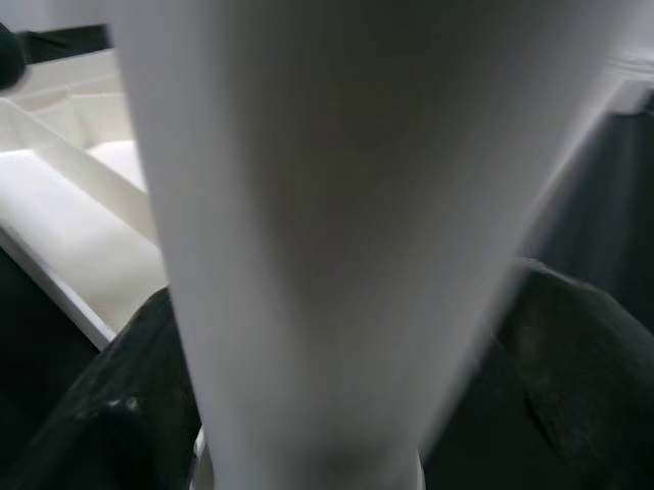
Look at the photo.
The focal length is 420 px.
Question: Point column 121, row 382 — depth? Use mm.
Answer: Around 59 mm

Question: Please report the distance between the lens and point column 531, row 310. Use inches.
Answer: Around 2.8 in

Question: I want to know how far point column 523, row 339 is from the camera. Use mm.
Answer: Around 72 mm

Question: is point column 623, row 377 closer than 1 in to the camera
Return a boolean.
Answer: False

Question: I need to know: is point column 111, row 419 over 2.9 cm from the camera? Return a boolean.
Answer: True

